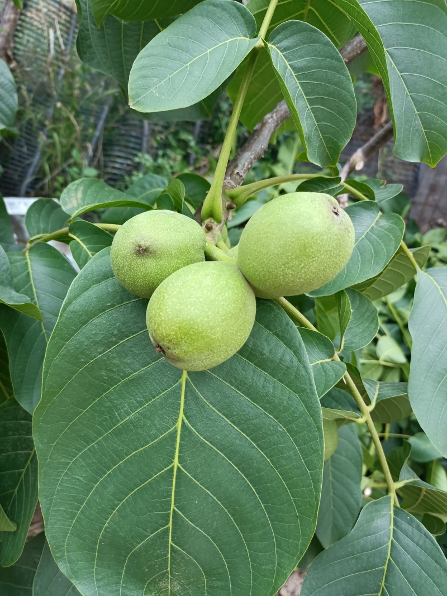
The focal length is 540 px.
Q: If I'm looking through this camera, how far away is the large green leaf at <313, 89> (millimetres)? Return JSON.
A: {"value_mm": 266}
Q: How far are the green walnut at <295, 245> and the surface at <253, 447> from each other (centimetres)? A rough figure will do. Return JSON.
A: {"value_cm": 10}
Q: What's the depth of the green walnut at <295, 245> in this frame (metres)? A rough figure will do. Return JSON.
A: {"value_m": 0.21}
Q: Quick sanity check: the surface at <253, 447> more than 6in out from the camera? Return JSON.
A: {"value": true}
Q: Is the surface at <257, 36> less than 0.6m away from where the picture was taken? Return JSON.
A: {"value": true}
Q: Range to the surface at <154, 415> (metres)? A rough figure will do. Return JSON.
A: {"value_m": 0.25}
